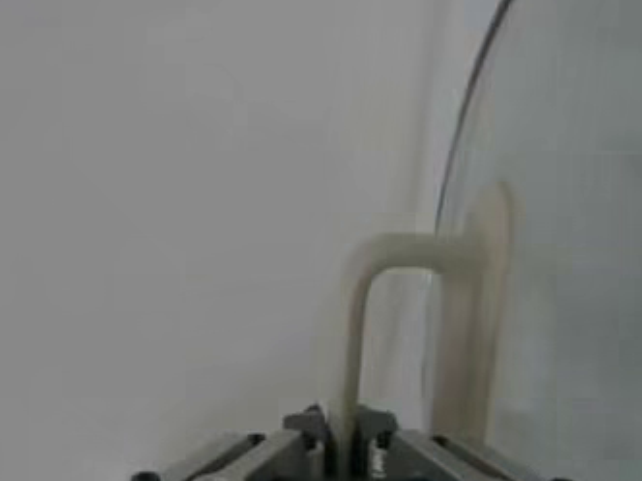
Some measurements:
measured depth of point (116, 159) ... 48.9 cm
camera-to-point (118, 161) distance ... 49.0 cm
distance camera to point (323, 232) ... 52.1 cm
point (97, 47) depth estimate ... 46.4 cm
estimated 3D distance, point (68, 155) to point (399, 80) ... 25.9 cm
